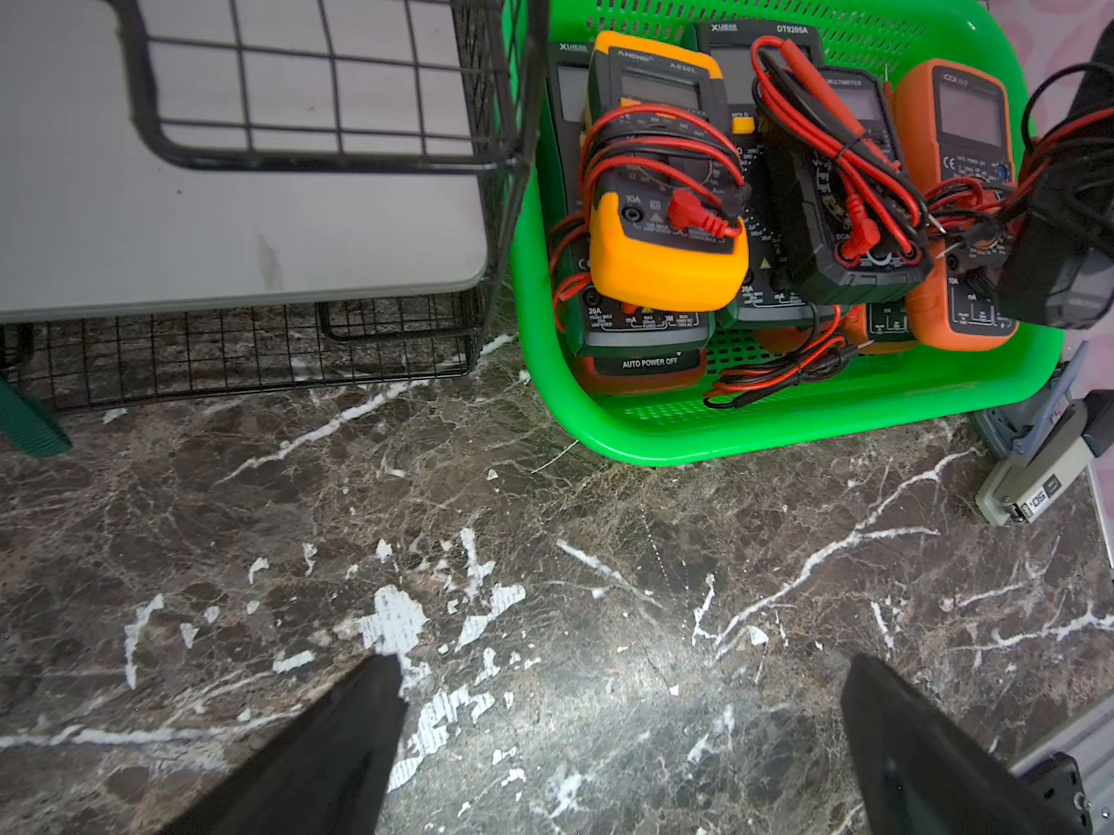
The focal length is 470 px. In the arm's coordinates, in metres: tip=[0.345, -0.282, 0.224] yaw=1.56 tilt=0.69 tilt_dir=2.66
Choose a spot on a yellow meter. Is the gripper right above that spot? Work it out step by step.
Yellow meter: pixel (664, 267)
Going straight down, the gripper lands at: (502, 549)
Error right in the image ≈ 0.042 m
Error up in the image ≈ 0.116 m
Image right, in the arm's axes = (cos(yaw), sin(yaw)) = (cos(1.56), sin(1.56)) = (0.011, 1.000)
Image up, in the arm's axes = (-sin(yaw), cos(yaw)) = (-1.000, 0.011)
Move = error right · image right + error up · image up = 0.042 · (0.011, 1.000) + 0.116 · (-1.000, 0.011) = (-0.116, 0.043) m
New position = tip + move = (0.345, -0.282) + (-0.116, 0.043) = (0.229, -0.239) m
Length of the move = √((-0.116)² + 0.043²) = 0.124 m
Lined up (within 0.02 m)? 0.124 ≥ 0.02, so no
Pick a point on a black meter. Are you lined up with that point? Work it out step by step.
Black meter: pixel (837, 215)
Going straight down, the gripper lands at: (502, 549)
Error right in the image ≈ 0.138 m
Error up in the image ≈ 0.160 m
Image right, in the arm's axes = (cos(yaw), sin(yaw)) = (cos(1.56), sin(1.56)) = (0.011, 1.000)
Image up, in the arm's axes = (-sin(yaw), cos(yaw)) = (-1.000, 0.011)
Move = error right · image right + error up · image up = 0.138 · (0.011, 1.000) + 0.160 · (-1.000, 0.011) = (-0.158, 0.140) m
New position = tip + move = (0.345, -0.282) + (-0.158, 0.140) = (0.187, -0.142) m
Length of the move = √((-0.158)² + 0.140²) = 0.211 m
Lined up (within 0.02 m)? 0.211 ≥ 0.02, so no
